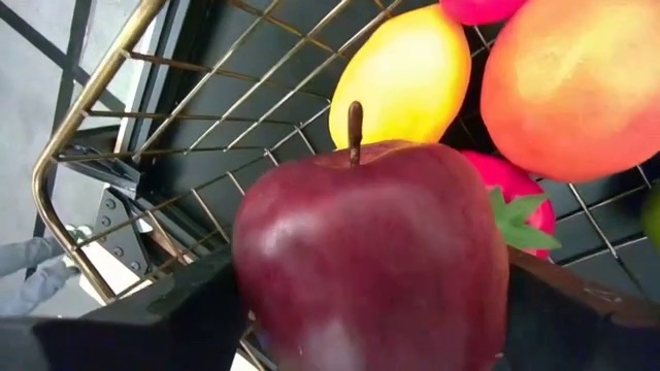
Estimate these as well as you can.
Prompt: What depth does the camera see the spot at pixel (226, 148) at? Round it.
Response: 22cm

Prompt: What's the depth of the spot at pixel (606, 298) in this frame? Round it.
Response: 6cm

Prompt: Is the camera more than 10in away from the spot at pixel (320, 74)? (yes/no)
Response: No

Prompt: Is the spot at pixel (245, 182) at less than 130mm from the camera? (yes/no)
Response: No

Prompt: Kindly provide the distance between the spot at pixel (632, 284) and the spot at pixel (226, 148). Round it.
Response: 25cm

